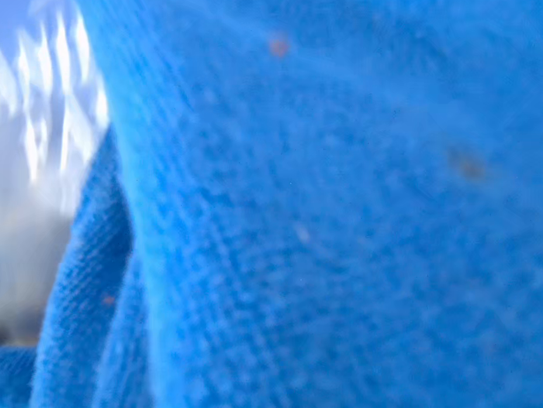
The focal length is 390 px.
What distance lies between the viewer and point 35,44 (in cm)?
10.7

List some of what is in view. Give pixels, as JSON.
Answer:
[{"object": "bunched blue cloth", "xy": [373, 234]}]

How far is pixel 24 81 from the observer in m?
0.11

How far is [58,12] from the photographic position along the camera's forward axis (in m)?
0.10

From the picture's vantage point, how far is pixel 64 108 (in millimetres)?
105

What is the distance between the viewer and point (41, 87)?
0.11 metres

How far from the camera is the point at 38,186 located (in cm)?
11.0

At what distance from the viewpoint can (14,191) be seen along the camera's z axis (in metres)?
0.11

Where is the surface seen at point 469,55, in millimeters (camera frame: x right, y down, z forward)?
(32, -23, 75)

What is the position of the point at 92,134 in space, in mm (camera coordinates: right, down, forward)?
(-50, -18, 102)

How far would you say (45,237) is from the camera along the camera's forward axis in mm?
110
